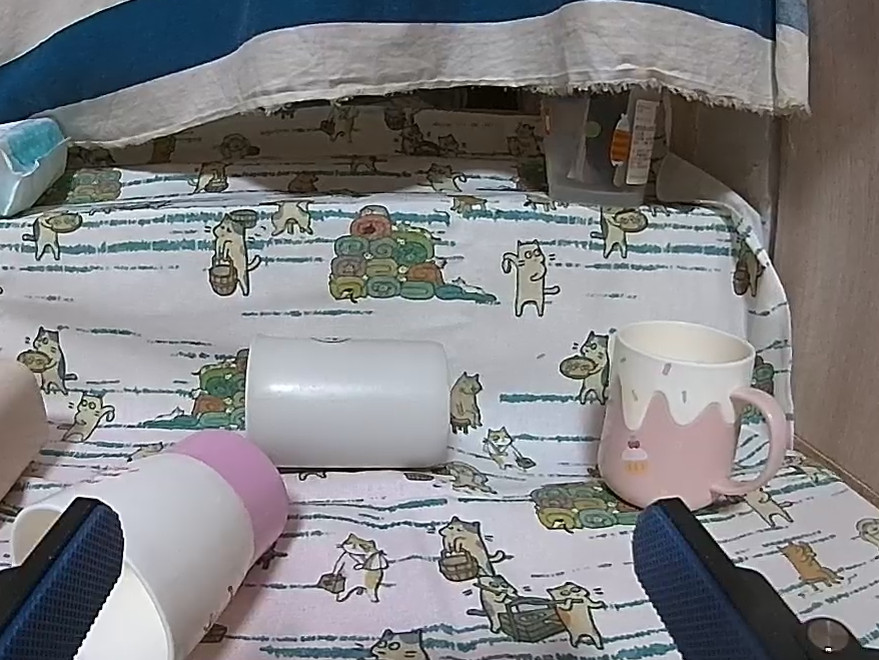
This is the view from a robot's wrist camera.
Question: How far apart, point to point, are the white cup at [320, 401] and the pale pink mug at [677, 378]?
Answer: About 0.187 m, straight-line.

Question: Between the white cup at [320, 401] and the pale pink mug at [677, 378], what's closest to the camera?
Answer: Going with the pale pink mug.

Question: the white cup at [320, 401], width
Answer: About 0.072 m.

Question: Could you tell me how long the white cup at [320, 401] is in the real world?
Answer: 0.110 m.

